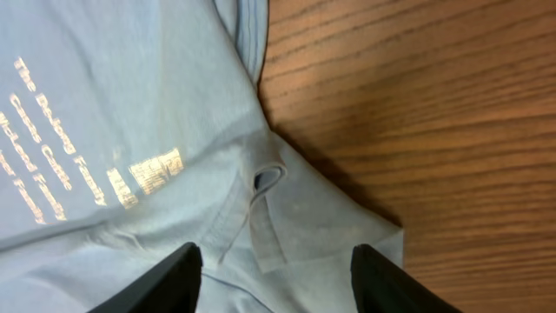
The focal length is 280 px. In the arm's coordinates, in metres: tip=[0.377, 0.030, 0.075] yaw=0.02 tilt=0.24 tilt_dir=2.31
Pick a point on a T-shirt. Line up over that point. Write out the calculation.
T-shirt: at (149, 166)
Where the gripper would land: (296, 181)
Error right in the image ≈ -0.100 m
Error up in the image ≈ 0.002 m
Image right, in the arm's axes = (cos(yaw), sin(yaw)) = (cos(0.02), sin(0.02)) = (1.000, 0.020)
Image up, in the arm's axes = (-sin(yaw), cos(yaw)) = (-0.020, 1.000)
Move = error right × image right + error up × image up = -0.100 × (1.000, 0.020) + 0.002 × (-0.020, 1.000) = (-0.100, 0.000) m
Goal = tip + move = (0.377, 0.030) + (-0.100, 0.000) = (0.277, 0.030) m
Distance to move = √((-0.100)² + 0.000²) = 0.100 m
Lined up already (within 0.02 m)? 0.100 ≥ 0.02, so no
